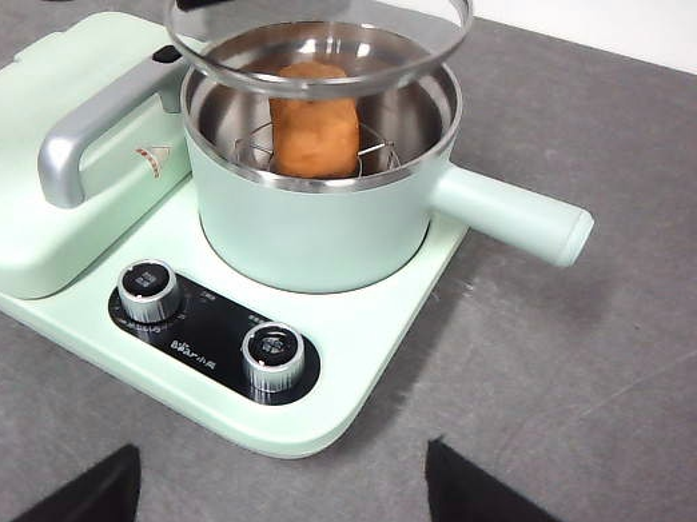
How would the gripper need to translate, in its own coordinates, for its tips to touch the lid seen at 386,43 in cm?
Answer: Move 6.5 cm to the right, 9.5 cm up and 30.4 cm forward.
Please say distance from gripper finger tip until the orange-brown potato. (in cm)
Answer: I estimate 24.7 cm.
